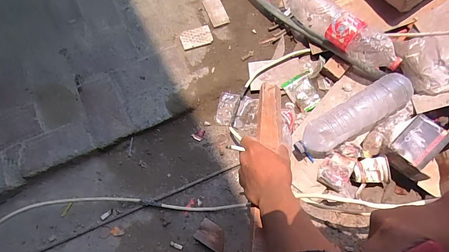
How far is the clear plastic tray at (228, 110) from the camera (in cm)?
80.9
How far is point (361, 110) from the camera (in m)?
0.677
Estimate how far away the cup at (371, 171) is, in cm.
71.8
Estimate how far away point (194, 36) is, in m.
0.863
